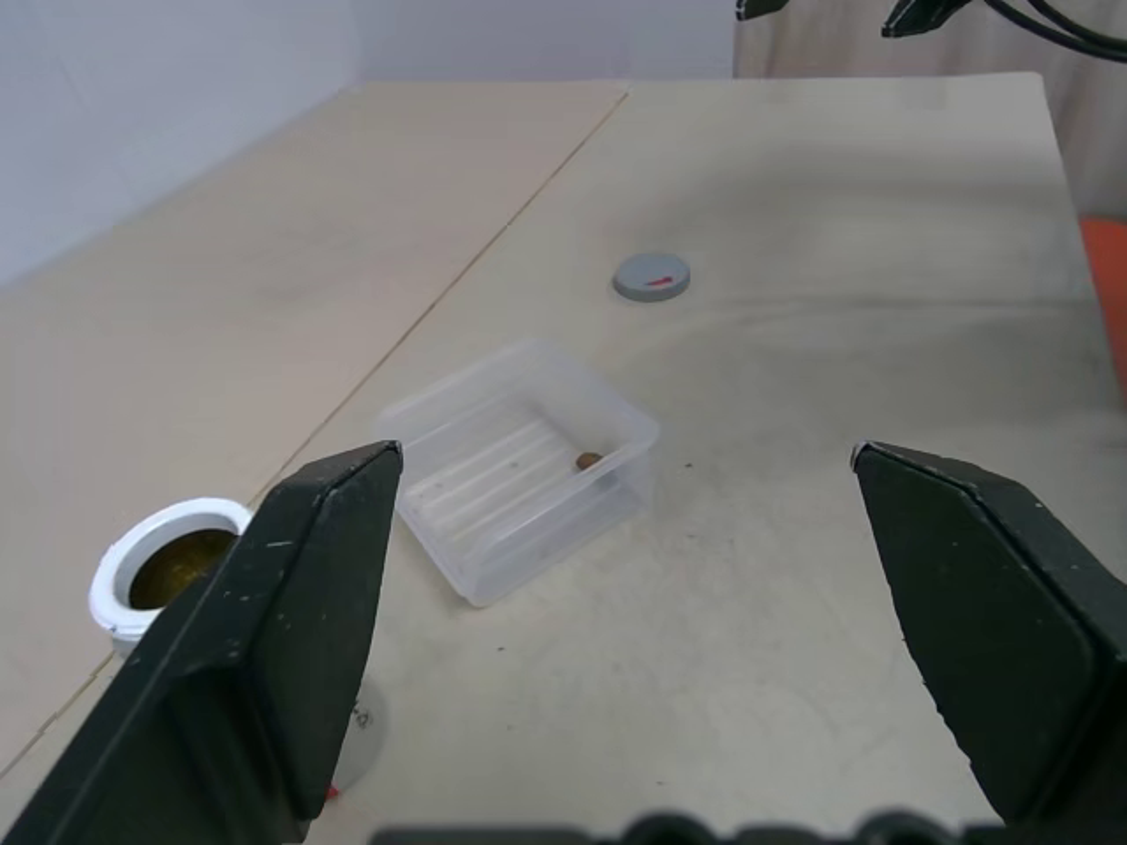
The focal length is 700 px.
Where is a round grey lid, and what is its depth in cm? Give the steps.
Location: (652, 277)
Edges: (613, 278), (689, 278)
Apparent span = 689 − 613 = 76 px
Real span ≈ 4.5 cm
Distance from the camera = focal length × real span / apparent span = 700 × 4.5 / 76 = 41.4 cm
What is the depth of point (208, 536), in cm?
19.3
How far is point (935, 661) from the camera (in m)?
0.08
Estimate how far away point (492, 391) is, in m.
0.35
